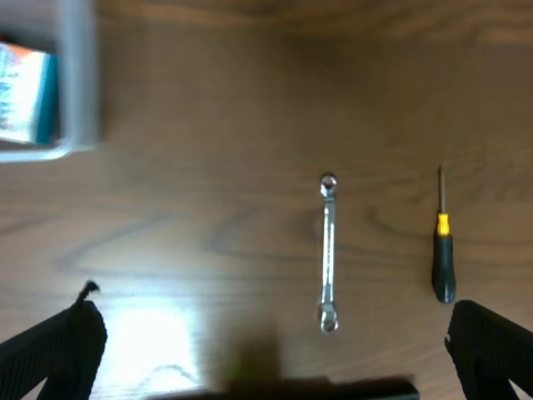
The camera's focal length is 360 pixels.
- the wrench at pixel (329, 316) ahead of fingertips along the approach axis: 23.2 centimetres.
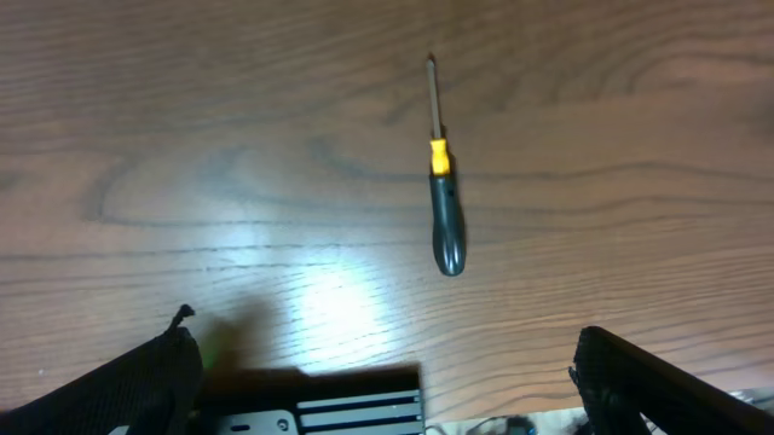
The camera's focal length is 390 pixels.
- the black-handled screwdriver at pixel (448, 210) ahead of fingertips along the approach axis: 17.3 centimetres.
